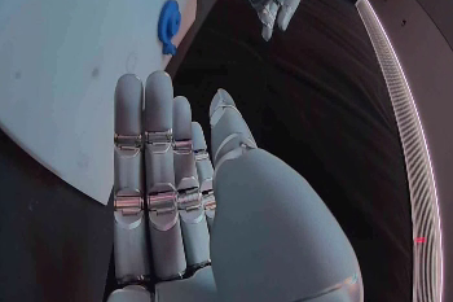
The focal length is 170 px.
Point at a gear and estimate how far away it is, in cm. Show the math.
Position in the image: (168, 23)
Endpoints: (169, 0), (169, 53)
Apparent size = 53 − 0 = 53 px
Real size ≈ 7.6 cm
Depth = focal length × real size ÷ apparent size = 170 × 7.6 ÷ 53 = 24.4 cm
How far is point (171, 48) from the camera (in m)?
0.274
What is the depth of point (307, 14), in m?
1.384
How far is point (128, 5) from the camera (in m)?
0.142
